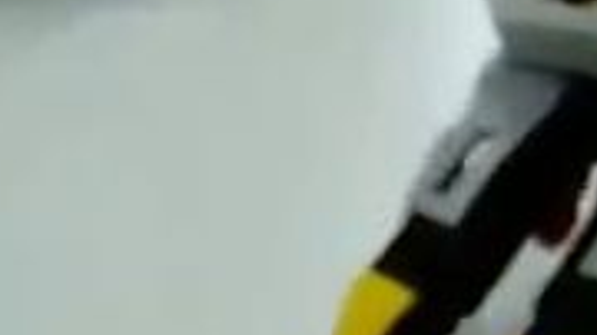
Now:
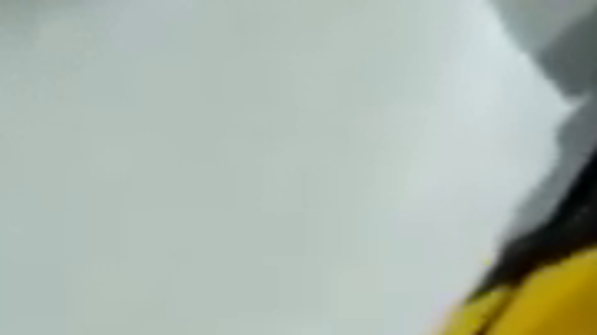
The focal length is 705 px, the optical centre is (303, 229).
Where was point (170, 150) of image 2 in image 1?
[170, 160]
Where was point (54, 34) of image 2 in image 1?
[55, 44]
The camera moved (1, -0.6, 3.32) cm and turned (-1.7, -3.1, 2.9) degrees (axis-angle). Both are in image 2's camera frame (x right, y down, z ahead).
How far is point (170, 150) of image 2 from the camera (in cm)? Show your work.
In image 1: (170, 160)
Lens distortion: small
Corrected for the turn = (170, 160) rotated by (1.7, 3.1, -2.9) degrees = (205, 145)
Shift in x = 205 − 170 = 35 px
Pixels from centre = 205 − 303 = -98 px
Depth = (focal length × move right − pixels from centre × move ahead) / shift = (705 × 1 − (-98) × 3.32) / 35 = (705 − (-325.36)) / 35 = 1030.36 / 35 = 29.4 cm
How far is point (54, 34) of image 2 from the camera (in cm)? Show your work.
In image 1: (55, 44)
Lens distortion: too large to triangulate
Estimated depth ≈ 45.3 cm
